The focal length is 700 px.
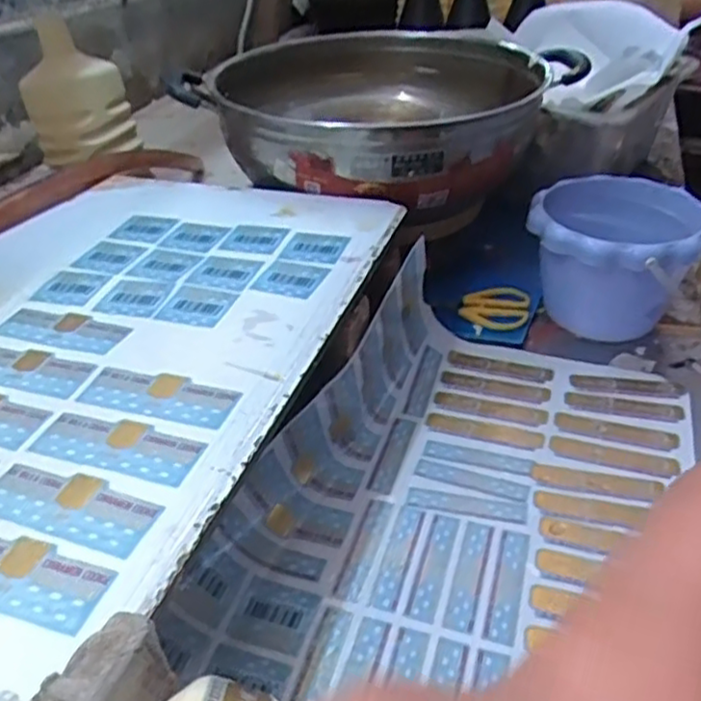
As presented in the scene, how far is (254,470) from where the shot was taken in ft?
1.514

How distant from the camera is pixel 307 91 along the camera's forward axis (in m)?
0.774

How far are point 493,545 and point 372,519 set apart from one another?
84 millimetres

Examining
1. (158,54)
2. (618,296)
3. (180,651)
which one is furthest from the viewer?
(158,54)

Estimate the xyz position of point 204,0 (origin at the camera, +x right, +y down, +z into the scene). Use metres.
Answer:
(-0.271, -0.649, 1.301)

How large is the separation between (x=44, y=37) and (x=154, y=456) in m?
0.487

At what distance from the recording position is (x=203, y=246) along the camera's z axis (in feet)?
1.815

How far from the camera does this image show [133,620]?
262 mm

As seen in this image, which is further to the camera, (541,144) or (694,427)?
(541,144)

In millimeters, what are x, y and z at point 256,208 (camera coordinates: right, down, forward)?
(-81, -122, 605)

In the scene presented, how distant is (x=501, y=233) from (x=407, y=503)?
391mm

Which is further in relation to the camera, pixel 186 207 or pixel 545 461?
pixel 186 207

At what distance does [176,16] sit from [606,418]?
1.152 m

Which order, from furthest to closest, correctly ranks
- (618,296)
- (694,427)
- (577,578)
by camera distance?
(618,296) → (694,427) → (577,578)

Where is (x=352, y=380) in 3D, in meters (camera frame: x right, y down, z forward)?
(0.002, 0.023, 0.523)

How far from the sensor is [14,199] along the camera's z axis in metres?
0.596

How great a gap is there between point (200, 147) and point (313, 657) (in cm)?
79.5

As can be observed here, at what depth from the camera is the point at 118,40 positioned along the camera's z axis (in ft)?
3.697

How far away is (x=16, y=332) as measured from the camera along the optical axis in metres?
0.473

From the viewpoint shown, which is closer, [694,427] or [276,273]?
[276,273]

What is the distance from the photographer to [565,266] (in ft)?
2.049

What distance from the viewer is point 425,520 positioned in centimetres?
48.8

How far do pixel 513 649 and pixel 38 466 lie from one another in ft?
0.934
